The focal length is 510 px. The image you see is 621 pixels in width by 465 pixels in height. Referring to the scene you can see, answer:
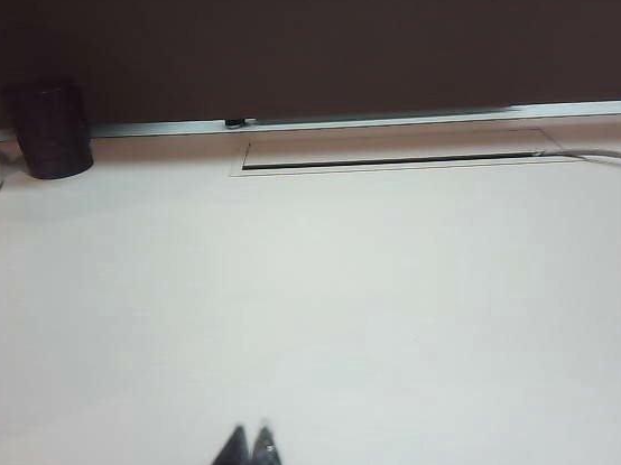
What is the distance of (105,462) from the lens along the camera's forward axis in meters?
0.265

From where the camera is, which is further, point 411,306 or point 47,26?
point 47,26

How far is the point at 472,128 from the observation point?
2.261 ft

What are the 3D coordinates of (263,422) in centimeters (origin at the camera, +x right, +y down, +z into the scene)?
(-2.6, 10.6, 28.1)

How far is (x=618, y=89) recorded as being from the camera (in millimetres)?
680

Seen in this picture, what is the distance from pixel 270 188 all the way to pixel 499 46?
0.349 meters

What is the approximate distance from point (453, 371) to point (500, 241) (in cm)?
16.7

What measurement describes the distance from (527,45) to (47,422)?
0.652 meters

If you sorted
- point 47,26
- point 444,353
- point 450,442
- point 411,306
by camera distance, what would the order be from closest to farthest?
point 450,442
point 444,353
point 411,306
point 47,26

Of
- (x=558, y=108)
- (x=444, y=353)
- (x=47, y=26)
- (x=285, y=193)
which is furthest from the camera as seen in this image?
(x=558, y=108)

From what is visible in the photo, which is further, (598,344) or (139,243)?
(139,243)

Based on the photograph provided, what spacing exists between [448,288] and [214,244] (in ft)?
0.675

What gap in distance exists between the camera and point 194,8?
0.625m

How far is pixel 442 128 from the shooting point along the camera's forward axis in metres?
0.696

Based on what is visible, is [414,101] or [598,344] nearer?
[598,344]

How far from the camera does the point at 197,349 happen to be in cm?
33.6

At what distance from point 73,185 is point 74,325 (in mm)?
274

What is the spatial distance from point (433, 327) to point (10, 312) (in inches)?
12.30

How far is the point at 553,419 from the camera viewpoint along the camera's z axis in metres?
0.275

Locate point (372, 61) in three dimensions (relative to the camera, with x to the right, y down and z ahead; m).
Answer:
(0.080, -0.220, 0.660)

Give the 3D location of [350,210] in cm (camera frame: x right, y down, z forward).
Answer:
(3.9, -2.2, 50.2)

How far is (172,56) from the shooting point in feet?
2.156

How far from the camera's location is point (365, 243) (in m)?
0.444
